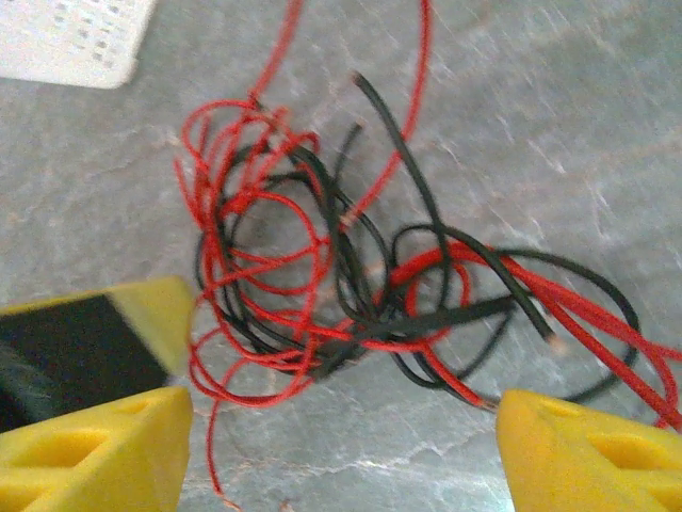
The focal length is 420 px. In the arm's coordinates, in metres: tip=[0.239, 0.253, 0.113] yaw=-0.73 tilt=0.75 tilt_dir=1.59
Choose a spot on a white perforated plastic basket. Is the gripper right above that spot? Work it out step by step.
White perforated plastic basket: at (55, 42)
Going straight down, the gripper lands at: (470, 349)
Offset right in the image: about -0.224 m
Offset up in the image: about 0.171 m
Image right, in the arm's axes = (cos(yaw), sin(yaw)) = (cos(-0.73), sin(-0.73)) = (0.745, -0.667)
Image up, in the arm's axes = (-sin(yaw), cos(yaw)) = (0.667, 0.745)
Move = offset right * image right + offset up * image up = -0.224 * (0.745, -0.667) + 0.171 * (0.667, 0.745) = (-0.053, 0.277) m
New position = tip + move = (0.239, 0.253) + (-0.053, 0.277) = (0.186, 0.530) m
Distance to move = sqrt((-0.053)^2 + 0.277^2) = 0.282 m
Lined up (within 0.02 m)? 0.282 >= 0.02, so no
